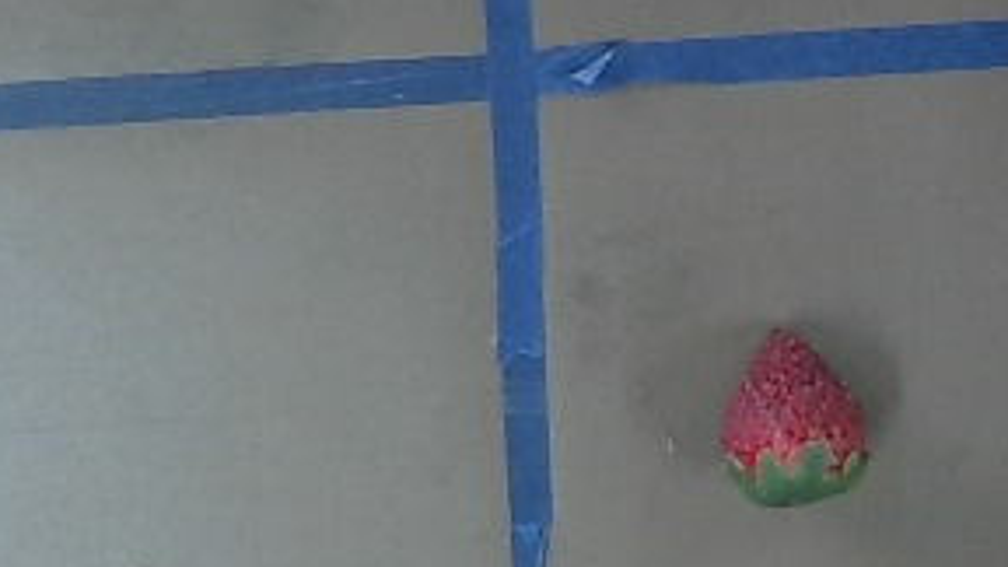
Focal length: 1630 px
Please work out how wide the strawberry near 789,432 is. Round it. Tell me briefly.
For the strawberry near 789,432, the width is 3 cm.
